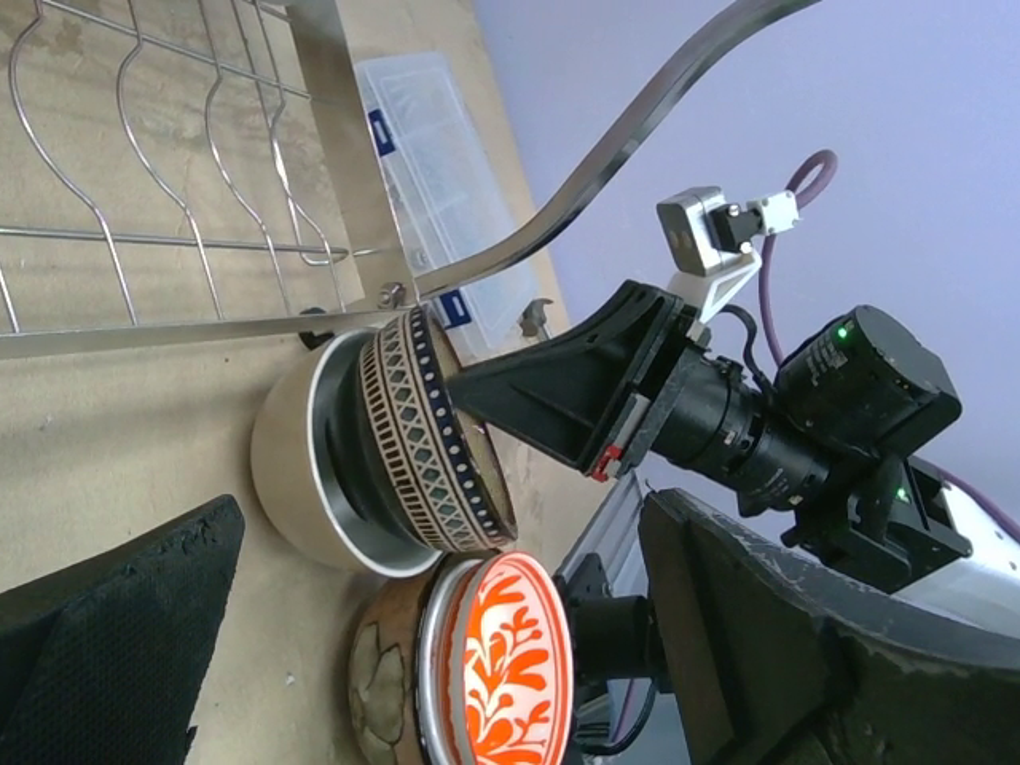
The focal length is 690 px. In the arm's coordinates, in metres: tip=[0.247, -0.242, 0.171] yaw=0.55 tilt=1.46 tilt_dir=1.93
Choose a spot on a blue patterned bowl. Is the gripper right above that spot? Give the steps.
Blue patterned bowl: at (434, 442)
Going straight down, the gripper lands at: (27, 594)
Offset right in the image ≈ 0.078 m
Offset up in the image ≈ 0.062 m
Image right, in the arm's axes = (cos(yaw), sin(yaw)) = (cos(0.55), sin(0.55)) = (0.853, 0.523)
Image up, in the arm's axes = (-sin(yaw), cos(yaw)) = (-0.523, 0.853)
Move = offset right × image right + offset up × image up = 0.078 × (0.853, 0.523) + 0.062 × (-0.523, 0.853) = (0.034, 0.094) m
Goal = tip + move = (0.247, -0.242) + (0.034, 0.094) = (0.281, -0.148) m
Length of the move = √(0.034² + 0.094²) = 0.100 m
Lined up (within 0.02 m)? 0.100 ≥ 0.02, so no
